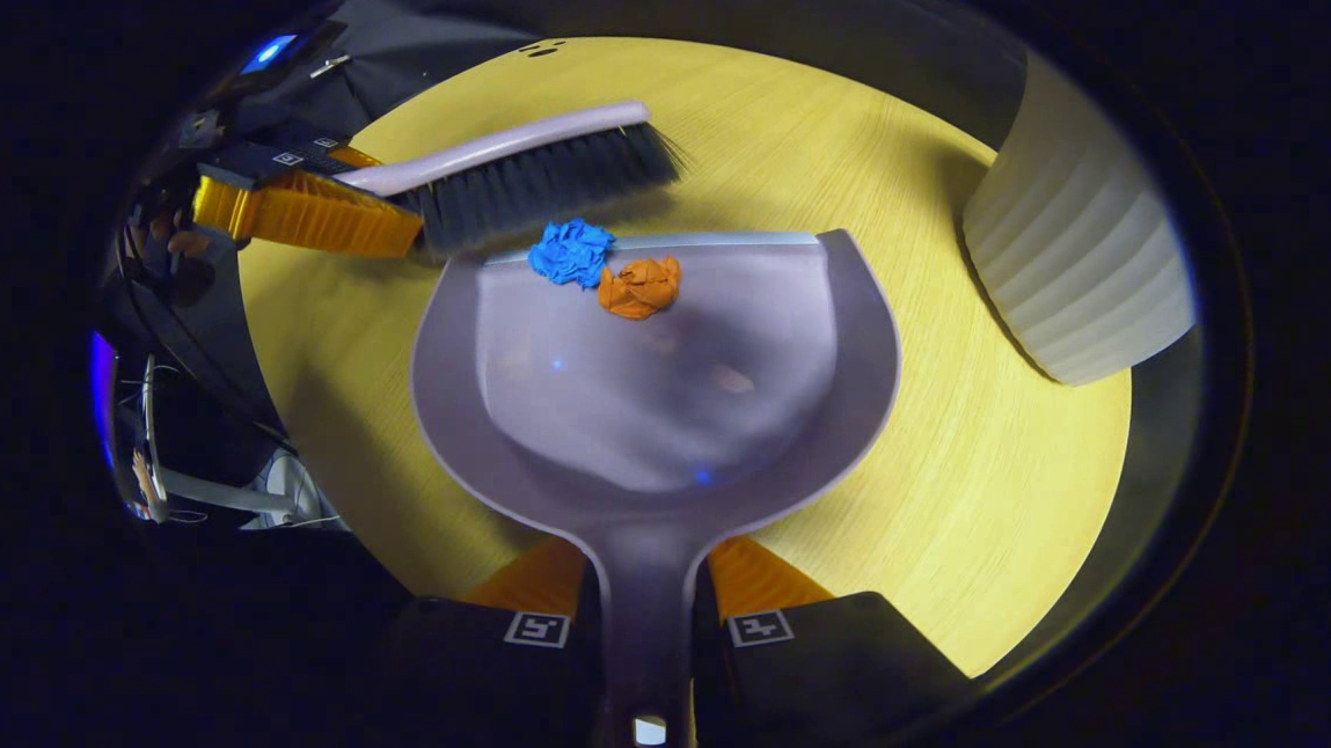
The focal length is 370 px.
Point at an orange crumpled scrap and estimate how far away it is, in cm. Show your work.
Position in the image: (640, 286)
Opposite edges: (598, 294), (679, 285)
Apparent span = sqrt((679 - 598)^2 + (294 - 285)^2) = 81 px
True span ≈ 3.8 cm
Distance from the camera = focal length * true span / apparent span = 370 * 3.8 / 81 = 17.4 cm
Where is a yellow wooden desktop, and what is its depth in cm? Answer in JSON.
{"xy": [943, 491], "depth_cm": 13.2}
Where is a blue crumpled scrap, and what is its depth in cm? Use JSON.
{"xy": [572, 250], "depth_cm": 17.5}
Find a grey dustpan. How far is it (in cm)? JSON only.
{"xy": [665, 398], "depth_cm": 16.1}
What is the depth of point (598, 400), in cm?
16.4
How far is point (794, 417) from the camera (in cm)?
14.9
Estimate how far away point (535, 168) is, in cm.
14.7
